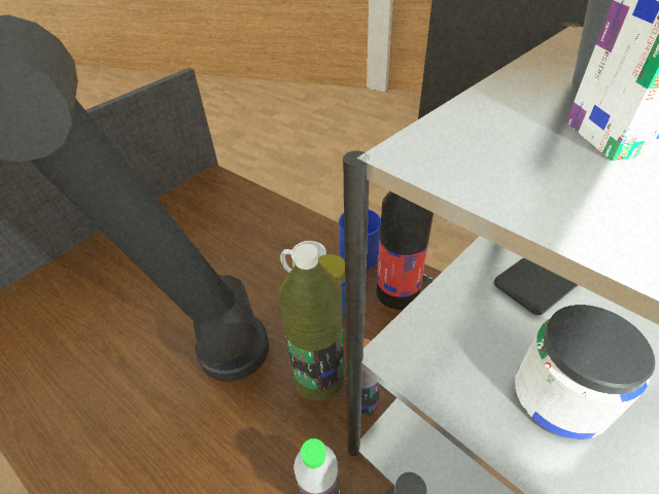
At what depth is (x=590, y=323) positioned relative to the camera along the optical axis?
36.8cm

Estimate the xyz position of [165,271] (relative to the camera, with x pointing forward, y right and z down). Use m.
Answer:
(0.558, -0.218, 0.032)

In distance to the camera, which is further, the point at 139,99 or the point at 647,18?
the point at 139,99

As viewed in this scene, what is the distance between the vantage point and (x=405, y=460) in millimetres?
625

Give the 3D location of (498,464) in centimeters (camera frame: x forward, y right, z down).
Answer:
(38.0, 15.3, 19.7)

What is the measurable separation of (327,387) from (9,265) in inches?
29.62

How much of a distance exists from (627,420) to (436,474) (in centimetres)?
29.3

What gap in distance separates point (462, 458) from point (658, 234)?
1.684 feet

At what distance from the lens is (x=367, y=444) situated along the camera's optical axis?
0.644m

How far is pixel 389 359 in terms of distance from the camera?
1.513 ft

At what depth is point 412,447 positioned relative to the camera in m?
0.638

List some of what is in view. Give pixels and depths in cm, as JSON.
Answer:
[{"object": "jar", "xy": [583, 371], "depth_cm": 33.6}, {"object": "bottle", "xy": [402, 250], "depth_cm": 72.7}]

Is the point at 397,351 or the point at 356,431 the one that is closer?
the point at 397,351

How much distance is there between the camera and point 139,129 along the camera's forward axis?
102.1 cm

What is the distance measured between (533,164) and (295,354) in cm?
45.3

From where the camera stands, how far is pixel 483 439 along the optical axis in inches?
15.61

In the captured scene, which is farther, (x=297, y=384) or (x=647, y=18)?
(x=297, y=384)

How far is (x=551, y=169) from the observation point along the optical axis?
0.270 metres
